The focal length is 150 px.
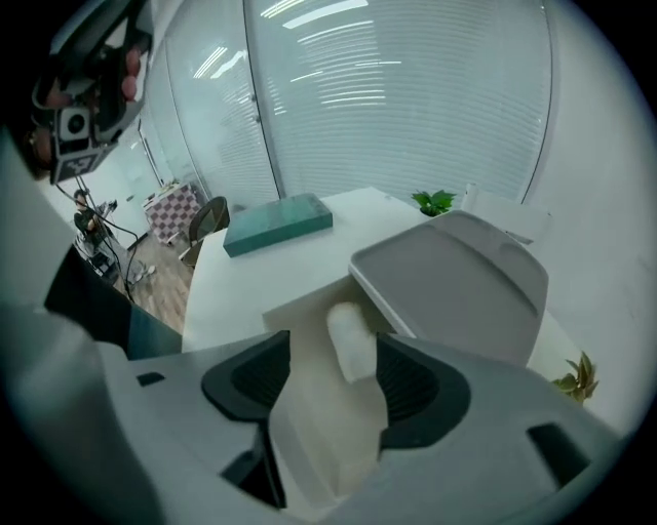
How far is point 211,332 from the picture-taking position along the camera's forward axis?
0.192 m

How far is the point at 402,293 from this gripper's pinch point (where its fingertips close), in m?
0.080

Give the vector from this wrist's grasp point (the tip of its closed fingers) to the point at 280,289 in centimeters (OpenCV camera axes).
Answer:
(-7.5, -0.4, 14.0)

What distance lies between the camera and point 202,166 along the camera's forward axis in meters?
1.023

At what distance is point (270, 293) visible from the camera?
241mm

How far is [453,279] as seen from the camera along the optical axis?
0.135 metres

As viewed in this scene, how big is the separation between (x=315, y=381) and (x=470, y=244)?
0.261 m

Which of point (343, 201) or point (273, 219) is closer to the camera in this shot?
point (273, 219)

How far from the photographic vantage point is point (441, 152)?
0.374 meters

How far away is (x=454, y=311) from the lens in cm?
11.2

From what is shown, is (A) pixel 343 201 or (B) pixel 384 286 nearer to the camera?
(B) pixel 384 286

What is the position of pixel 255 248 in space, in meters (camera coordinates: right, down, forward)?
(-0.168, -0.025, 0.324)

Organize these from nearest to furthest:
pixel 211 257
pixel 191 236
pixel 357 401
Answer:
pixel 357 401 < pixel 211 257 < pixel 191 236

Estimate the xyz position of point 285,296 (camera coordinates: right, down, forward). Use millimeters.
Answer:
(-70, 58, 235)

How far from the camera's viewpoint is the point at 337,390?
0.140 metres

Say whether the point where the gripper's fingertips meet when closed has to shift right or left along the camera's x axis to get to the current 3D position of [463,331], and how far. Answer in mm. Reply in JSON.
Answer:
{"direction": "right", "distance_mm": 117}

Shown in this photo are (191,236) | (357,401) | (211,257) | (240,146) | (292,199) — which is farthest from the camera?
(191,236)

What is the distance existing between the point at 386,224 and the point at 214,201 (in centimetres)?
136.8

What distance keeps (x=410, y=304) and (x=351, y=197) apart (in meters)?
0.447

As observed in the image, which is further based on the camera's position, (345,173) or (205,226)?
(205,226)

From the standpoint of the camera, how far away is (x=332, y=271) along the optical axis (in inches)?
10.48

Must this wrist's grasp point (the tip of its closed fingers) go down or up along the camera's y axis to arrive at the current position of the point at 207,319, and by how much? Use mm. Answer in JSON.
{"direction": "down", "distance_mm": 45}

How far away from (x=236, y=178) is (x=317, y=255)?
102.9 cm

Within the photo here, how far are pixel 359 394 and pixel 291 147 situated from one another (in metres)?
0.840

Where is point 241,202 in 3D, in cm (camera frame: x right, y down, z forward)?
(-66.8, -43.4, 103.6)

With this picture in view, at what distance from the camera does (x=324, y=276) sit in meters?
0.259

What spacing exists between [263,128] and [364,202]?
64.5 centimetres
